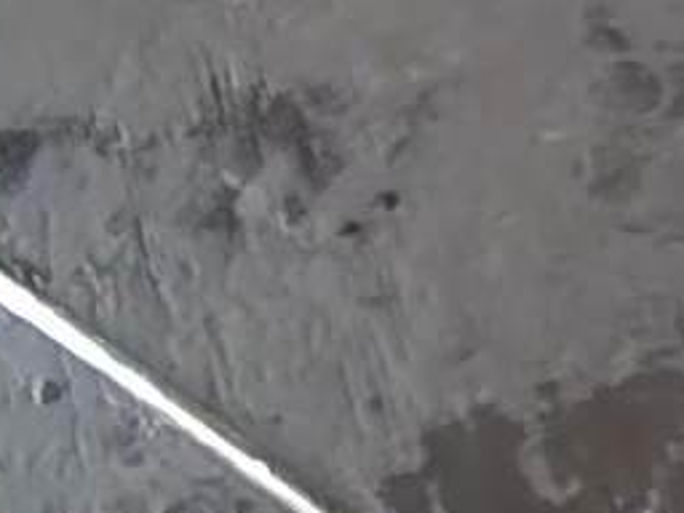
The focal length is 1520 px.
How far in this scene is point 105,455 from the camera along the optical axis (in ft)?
2.502

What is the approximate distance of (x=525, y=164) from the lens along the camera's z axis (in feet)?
2.825

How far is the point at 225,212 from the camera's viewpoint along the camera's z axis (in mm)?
837

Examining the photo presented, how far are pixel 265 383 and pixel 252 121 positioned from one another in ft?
0.544

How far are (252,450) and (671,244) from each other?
0.254 m

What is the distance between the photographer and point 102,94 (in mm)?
881

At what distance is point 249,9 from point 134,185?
144 mm

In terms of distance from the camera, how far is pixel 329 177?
849mm

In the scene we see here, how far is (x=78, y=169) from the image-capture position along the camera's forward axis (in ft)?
2.792

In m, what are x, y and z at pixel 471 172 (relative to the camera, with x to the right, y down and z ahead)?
(0.072, -0.047, 0.855)

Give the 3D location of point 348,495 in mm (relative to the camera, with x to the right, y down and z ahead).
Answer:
(3, 118, 754)

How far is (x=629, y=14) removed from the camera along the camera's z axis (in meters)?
0.929

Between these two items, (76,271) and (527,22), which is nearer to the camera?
(76,271)

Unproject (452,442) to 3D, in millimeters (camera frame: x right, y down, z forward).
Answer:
(56, 94, 775)

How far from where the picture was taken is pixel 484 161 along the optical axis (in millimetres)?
860

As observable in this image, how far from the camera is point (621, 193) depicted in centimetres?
84.8

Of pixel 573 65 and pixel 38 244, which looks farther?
pixel 573 65

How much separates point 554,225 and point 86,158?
10.36 inches

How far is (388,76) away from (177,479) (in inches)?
10.94

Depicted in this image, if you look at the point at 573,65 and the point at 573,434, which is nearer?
the point at 573,434

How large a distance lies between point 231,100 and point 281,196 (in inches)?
2.92
